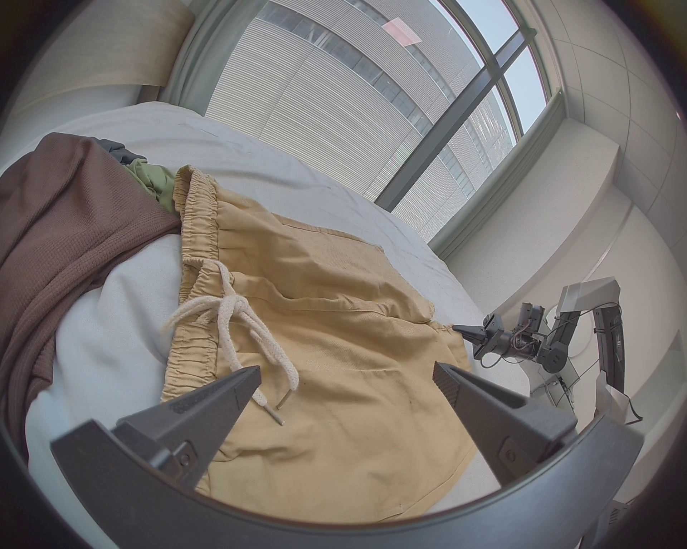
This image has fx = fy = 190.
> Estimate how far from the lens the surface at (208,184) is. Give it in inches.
5.9 inches
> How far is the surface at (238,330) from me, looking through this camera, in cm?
11.8 centimetres
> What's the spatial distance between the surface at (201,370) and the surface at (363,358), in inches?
6.2 inches
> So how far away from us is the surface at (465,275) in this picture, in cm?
171.1 centimetres
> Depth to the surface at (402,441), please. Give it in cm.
15.0 centimetres
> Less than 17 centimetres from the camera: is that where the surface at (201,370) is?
yep
